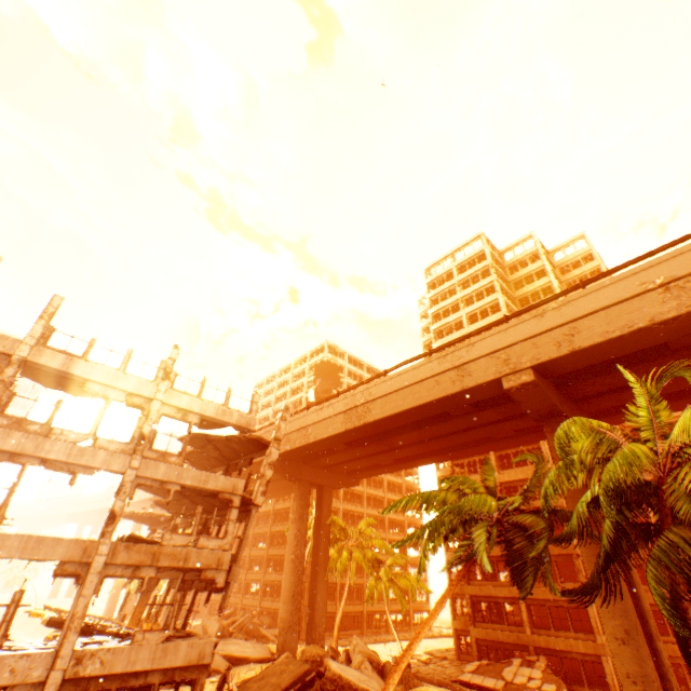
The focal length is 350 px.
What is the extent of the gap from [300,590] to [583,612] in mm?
30394

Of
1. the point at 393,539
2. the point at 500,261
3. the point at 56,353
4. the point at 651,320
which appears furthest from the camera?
the point at 393,539

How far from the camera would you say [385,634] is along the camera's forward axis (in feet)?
154

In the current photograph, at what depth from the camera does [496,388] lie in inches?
794

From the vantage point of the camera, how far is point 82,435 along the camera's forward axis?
13.3 metres

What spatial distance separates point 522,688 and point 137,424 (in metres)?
29.9

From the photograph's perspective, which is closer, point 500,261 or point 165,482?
point 165,482

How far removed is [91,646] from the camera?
11469 mm

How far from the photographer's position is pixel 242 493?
1661 centimetres

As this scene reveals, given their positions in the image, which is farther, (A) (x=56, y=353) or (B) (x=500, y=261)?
(B) (x=500, y=261)

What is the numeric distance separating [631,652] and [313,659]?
1410cm

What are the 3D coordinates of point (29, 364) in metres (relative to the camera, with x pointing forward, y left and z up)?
(13.23, 12.10, -0.72)

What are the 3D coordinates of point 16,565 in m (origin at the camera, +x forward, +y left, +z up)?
(53.88, 51.27, -34.26)

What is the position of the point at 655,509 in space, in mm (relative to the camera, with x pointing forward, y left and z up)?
(10055, -9034, -4760)

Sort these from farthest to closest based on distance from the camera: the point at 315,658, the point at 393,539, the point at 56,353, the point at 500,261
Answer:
the point at 393,539 > the point at 500,261 > the point at 315,658 > the point at 56,353

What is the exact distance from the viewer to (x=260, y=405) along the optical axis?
2815 inches

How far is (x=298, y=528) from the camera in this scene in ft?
105

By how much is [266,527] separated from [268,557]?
14.0 feet

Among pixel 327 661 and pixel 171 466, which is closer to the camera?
pixel 171 466

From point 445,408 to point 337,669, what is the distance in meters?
14.5

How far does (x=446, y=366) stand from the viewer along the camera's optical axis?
70.9 ft

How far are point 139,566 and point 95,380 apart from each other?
7.42 meters

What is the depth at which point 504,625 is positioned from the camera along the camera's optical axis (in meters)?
28.6
